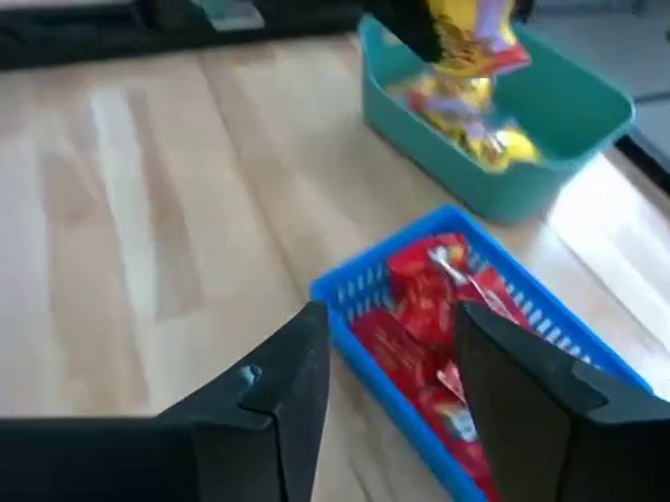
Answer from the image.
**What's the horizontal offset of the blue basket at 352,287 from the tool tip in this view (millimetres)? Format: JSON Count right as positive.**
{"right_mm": -15}

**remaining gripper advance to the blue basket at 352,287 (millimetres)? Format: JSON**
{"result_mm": 137}

